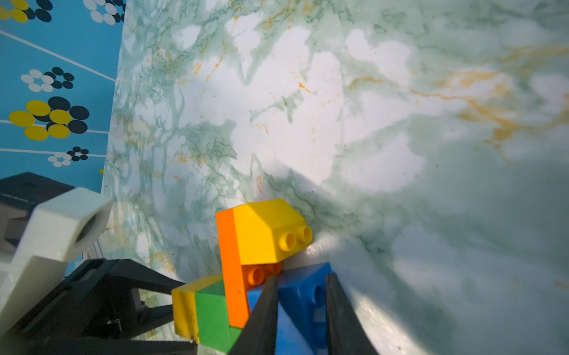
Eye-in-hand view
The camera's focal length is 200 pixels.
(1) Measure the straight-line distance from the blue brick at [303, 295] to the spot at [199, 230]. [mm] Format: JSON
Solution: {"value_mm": 137}
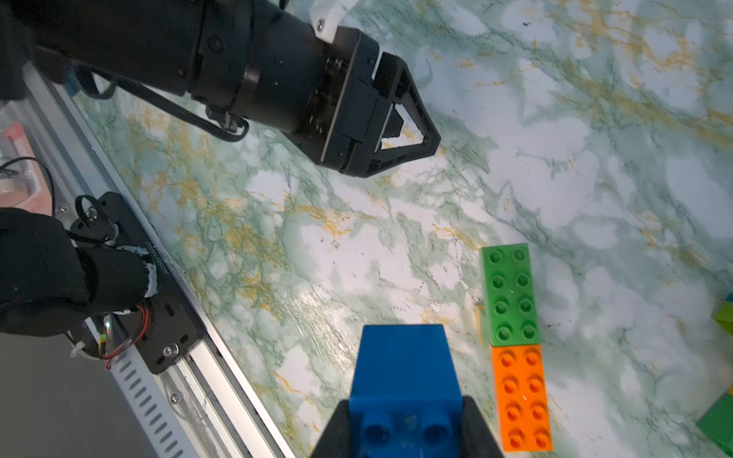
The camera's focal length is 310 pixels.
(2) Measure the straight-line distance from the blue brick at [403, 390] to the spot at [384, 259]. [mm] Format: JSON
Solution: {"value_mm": 233}
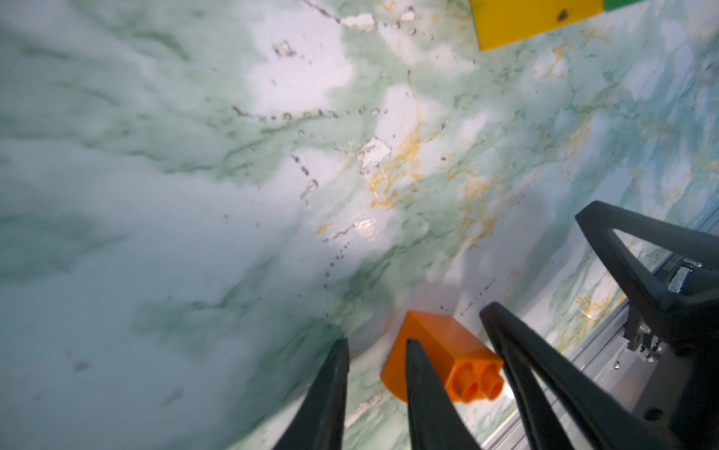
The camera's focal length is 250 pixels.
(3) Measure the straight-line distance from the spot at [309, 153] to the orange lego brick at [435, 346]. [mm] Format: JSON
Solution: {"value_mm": 80}
